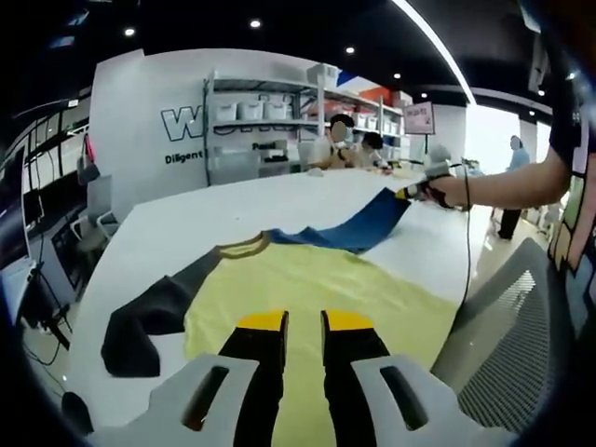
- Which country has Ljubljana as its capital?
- Ljubljana is the capital of Slovenia.
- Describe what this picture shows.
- A gripper points toward a yellow shirt with one blue and one dark sleeve spread on a white table, while a person's arm reaches in from the right and other people are in the background.
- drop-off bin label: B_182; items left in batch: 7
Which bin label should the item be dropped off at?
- The item should go to the bin labelled B_182.
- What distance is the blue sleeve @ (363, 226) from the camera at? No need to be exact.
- about 0.5 meters
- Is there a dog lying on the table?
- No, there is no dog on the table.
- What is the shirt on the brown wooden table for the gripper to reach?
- The table is white, not brown wood.
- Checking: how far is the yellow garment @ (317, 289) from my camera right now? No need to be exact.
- about 0.3 meters
